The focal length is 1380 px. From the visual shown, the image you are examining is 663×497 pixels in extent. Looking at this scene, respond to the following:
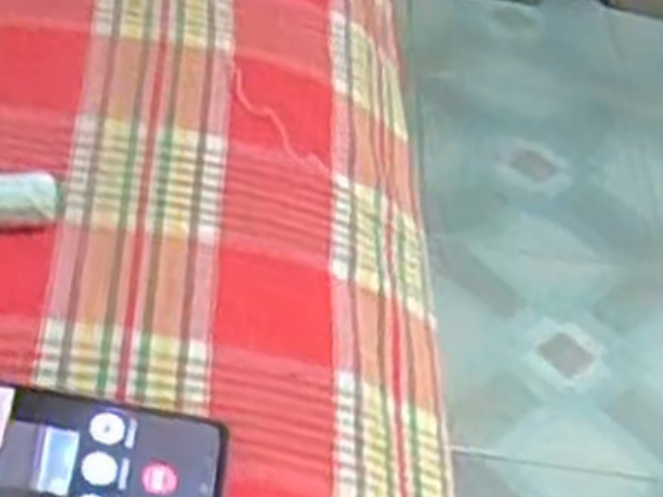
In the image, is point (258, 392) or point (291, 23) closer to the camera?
point (258, 392)

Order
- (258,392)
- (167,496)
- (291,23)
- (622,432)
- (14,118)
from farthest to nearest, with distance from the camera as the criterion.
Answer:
(622,432) → (291,23) → (14,118) → (258,392) → (167,496)

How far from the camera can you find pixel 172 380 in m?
0.68

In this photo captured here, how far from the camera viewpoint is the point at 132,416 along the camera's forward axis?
0.65m

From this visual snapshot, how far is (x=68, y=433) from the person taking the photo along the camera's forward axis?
0.64 meters

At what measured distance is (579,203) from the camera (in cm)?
183.2

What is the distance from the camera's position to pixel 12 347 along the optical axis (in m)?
0.68

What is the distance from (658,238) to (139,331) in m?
1.28

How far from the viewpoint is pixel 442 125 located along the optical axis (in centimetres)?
177.9

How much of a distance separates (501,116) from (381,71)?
111.4 cm

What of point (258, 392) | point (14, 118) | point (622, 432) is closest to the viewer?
point (258, 392)

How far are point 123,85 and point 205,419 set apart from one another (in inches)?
8.99

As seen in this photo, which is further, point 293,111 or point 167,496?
point 293,111

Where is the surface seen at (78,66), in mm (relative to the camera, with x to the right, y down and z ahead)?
(-151, -109, 818)

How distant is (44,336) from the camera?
68.7 centimetres

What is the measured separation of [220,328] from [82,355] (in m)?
0.08

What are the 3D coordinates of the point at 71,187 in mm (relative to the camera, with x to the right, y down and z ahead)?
(-140, -33, 740)

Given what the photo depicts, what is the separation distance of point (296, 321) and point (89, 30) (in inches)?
9.36

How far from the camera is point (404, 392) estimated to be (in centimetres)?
75.0

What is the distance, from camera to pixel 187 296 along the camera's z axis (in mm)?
719

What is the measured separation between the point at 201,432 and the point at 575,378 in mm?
997

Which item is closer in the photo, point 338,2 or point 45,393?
point 45,393

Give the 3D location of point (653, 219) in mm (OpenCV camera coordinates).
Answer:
(420, -39, 1874)
